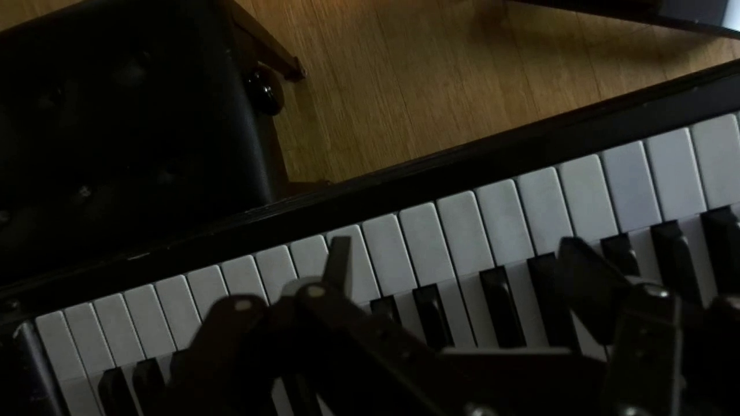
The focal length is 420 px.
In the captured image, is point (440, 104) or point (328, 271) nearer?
point (328, 271)

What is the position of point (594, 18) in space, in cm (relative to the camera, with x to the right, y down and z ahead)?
(48.4, -41.5, 92.2)

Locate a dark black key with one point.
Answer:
[549, 294]

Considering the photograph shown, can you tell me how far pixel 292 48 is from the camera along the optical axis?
102.4 cm

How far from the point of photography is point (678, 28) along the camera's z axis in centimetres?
81.2

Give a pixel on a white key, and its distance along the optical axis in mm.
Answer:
[361, 255], 259 mm

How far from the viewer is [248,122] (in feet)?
1.865

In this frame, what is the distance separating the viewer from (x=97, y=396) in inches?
11.47

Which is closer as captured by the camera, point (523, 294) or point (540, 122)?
point (523, 294)

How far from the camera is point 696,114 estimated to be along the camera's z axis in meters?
0.236

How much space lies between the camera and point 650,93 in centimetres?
25.7

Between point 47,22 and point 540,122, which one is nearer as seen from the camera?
point 540,122

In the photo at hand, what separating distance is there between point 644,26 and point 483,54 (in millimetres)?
339

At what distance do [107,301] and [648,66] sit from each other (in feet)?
3.491

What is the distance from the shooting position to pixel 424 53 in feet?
3.209

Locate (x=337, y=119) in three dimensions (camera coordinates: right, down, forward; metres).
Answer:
(-0.081, -0.215, 1.017)

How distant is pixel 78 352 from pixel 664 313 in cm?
33.7

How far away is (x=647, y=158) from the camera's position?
0.766 ft
